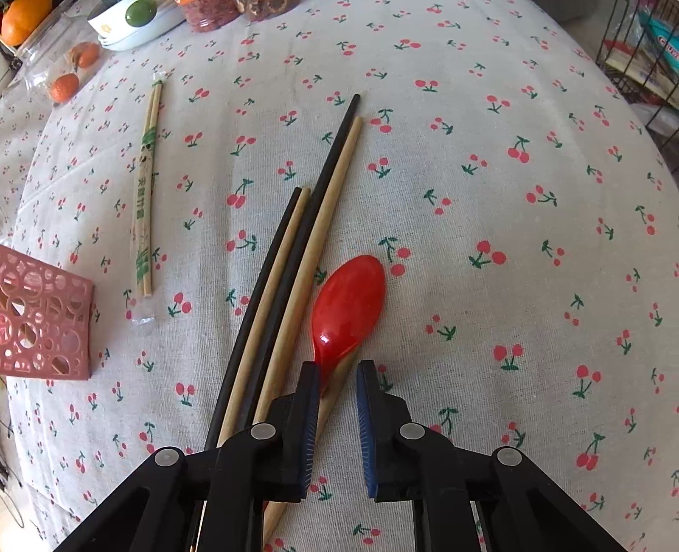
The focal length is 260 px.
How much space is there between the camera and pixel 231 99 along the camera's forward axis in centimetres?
17.3

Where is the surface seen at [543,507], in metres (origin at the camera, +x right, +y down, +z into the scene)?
(0.043, 0.048, 0.044)

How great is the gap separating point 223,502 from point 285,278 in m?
0.10

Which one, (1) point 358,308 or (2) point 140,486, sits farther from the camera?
(1) point 358,308

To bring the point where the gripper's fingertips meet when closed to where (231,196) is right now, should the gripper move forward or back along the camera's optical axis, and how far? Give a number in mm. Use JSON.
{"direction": "forward", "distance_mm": 26}

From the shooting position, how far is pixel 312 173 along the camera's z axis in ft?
0.49

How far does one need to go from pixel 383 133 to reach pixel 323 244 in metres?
0.07

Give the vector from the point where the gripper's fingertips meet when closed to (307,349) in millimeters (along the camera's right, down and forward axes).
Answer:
(-15, -10, 1)

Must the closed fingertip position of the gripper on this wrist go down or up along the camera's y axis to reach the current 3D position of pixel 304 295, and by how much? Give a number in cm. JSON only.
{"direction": "up", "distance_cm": 3.2}

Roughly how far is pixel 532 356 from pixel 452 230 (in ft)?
0.21

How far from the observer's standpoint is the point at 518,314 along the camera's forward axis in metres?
0.12

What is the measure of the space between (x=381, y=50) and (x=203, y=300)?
0.617 ft

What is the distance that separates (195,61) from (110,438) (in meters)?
0.29

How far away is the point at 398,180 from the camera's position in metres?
0.14

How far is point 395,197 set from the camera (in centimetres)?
14.0

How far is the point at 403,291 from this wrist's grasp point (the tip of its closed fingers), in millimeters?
42

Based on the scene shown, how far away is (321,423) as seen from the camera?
0.396 feet

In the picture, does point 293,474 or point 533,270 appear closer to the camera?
point 293,474

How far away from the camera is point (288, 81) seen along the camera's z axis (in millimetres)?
169

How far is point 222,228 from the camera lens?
152mm

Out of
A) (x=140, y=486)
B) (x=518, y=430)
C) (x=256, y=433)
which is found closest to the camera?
(x=140, y=486)

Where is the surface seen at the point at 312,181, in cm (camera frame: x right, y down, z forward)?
(-1.4, -5.1, 14.9)

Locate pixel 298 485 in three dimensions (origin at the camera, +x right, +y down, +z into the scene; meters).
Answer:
(-0.010, 0.046, 0.061)

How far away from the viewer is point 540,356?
11.2cm

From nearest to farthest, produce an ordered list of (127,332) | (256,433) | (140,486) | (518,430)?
1. (140,486)
2. (256,433)
3. (518,430)
4. (127,332)

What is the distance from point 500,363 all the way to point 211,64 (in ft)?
0.91
